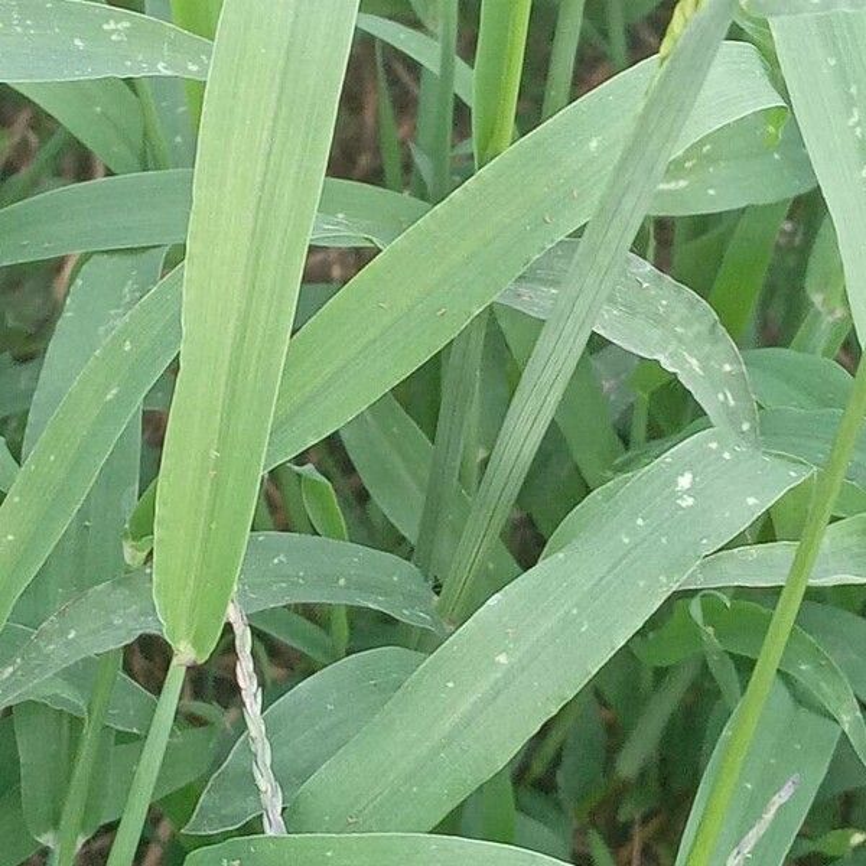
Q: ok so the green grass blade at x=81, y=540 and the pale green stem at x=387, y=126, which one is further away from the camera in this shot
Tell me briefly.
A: The pale green stem is more distant.
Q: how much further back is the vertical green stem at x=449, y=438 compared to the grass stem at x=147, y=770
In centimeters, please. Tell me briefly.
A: 8.2 centimeters, approximately.
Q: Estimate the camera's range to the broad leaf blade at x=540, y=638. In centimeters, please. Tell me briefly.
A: 37.4 centimeters, roughly.
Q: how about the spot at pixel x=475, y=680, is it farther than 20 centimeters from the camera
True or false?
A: True
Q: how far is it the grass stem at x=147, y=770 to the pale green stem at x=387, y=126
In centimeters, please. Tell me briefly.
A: Approximately 28.2 centimeters.
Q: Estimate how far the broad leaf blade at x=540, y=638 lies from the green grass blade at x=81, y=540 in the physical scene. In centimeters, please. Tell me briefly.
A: 12.1 centimeters or so.
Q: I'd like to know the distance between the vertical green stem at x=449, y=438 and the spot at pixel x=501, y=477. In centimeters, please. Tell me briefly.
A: ~6.6 centimeters
